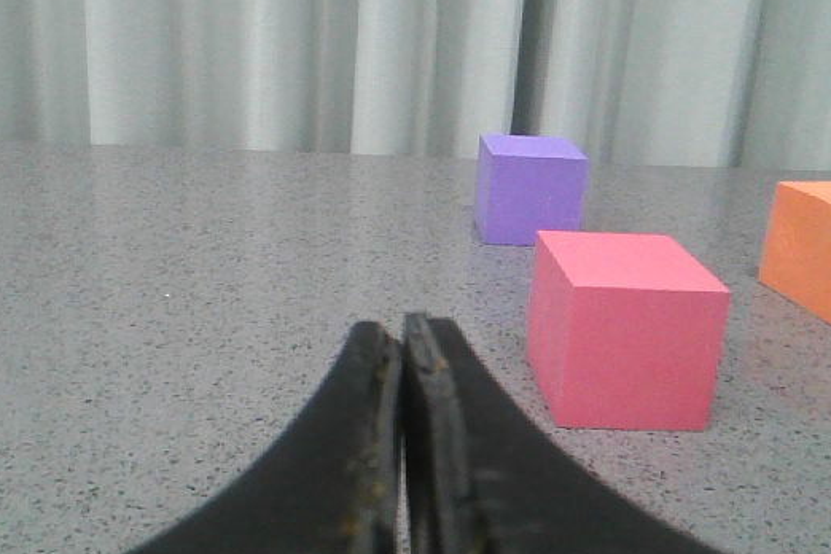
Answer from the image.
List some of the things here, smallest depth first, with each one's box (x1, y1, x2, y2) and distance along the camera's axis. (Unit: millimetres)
- pink cube: [529, 231, 729, 430], 296 mm
- purple cube: [476, 134, 589, 245], 494 mm

